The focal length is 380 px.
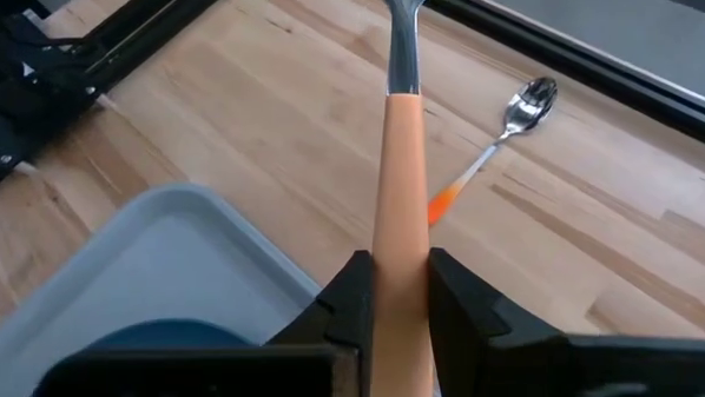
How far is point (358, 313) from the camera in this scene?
6.8 centimetres

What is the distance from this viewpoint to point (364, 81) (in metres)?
0.39

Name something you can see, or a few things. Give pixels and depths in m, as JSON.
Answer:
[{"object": "fork", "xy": [401, 200], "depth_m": 0.105}, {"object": "spoon", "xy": [507, 134], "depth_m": 0.342}]

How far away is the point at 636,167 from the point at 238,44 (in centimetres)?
42.0

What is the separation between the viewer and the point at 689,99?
311mm

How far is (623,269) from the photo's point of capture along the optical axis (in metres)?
0.28

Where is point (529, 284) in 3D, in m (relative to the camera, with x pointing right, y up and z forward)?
(0.137, -0.066, 0.291)

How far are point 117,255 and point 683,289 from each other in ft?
1.53

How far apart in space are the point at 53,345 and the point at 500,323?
15.91 inches

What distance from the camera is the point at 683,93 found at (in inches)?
12.40

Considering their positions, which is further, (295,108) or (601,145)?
(295,108)

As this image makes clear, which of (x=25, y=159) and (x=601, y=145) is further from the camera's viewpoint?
(x=25, y=159)

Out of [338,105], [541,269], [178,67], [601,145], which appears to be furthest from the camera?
[178,67]

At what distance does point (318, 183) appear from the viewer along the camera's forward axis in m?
0.36

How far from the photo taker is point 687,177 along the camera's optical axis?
303 millimetres

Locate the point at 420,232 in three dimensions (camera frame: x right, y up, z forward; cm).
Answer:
(1.8, -0.9, 10.1)

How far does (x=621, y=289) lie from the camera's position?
279 mm

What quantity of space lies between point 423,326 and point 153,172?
0.38 metres
